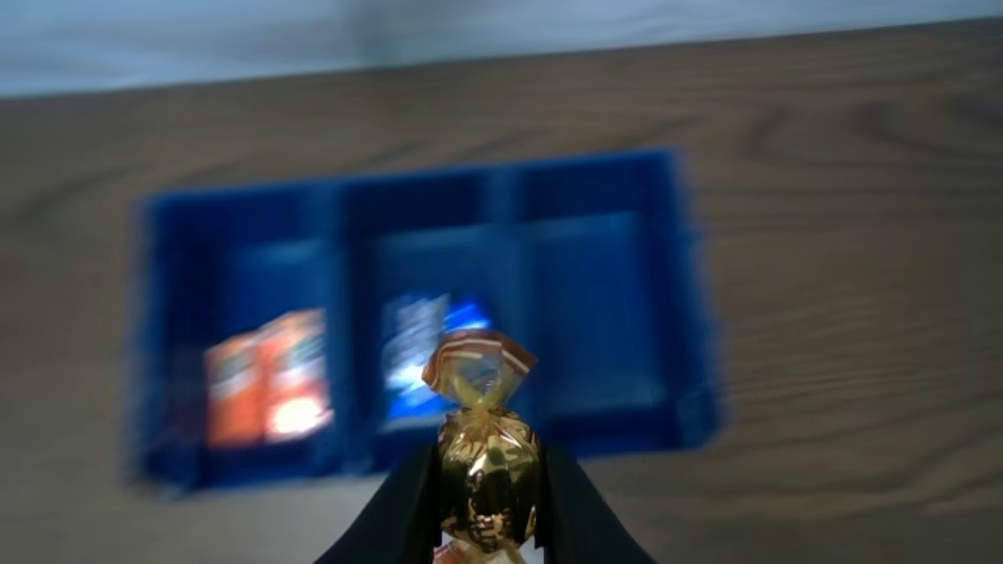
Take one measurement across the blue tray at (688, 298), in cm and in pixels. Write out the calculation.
Physical size ≈ 29.7 cm
Edge pixels: (136, 344), (701, 297)
Apparent size = √((701 - 136)² + (344 - 297)²) = 567 px
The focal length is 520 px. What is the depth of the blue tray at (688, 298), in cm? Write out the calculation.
Depth = focal length · physical size / apparent size = 520 · 29.7 / 567 = 27.2 cm
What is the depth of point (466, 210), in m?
0.333
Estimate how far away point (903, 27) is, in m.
0.409
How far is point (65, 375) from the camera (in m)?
0.340
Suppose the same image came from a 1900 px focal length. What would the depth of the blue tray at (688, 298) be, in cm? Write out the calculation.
Depth = focal length · physical size / apparent size = 1900 · 29.7 / 567 = 99.5 cm
